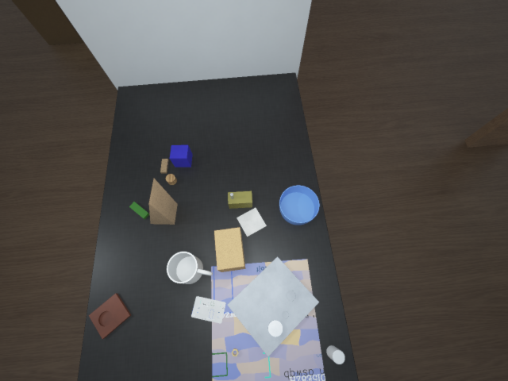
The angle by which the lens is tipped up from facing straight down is 22°.
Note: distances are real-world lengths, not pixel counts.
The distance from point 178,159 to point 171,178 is 7.0 centimeters.
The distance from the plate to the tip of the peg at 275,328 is 0.9 centimeters.
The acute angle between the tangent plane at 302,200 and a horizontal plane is 0°.
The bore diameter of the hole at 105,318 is 3.8 centimeters.
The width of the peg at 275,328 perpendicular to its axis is 3.8 centimeters.
